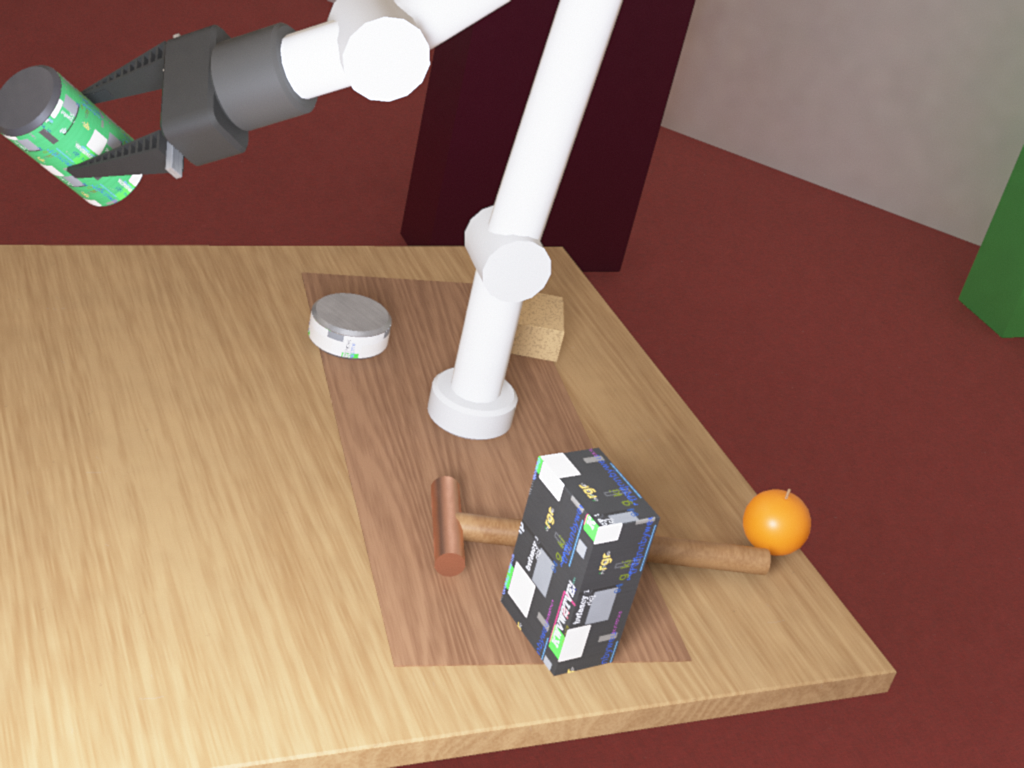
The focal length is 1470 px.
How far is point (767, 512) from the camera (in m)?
1.373
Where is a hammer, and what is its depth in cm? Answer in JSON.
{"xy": [506, 531], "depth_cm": 131.2}
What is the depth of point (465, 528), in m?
1.305
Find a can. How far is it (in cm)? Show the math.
Pixel: (62, 131)
Opposite edges: (45, 167), (94, 105)
Size in pixels = √((94 − 45)² + (167 − 105)²) = 79 px
True size ≈ 6.4 cm
Distance = focal length × true size ÷ size in pixels = 1470 × 6.4 ÷ 79 = 119.1 cm
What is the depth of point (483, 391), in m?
1.447
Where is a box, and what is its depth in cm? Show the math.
Pixel: (578, 559)
Opposite edges: (550, 671), (607, 457)
Size in pixels = √((607 − 550)² + (671 − 457)²) = 221 px
True size ≈ 18.1 cm
Distance = focal length × true size ÷ size in pixels = 1470 × 18.1 ÷ 221 = 120.4 cm
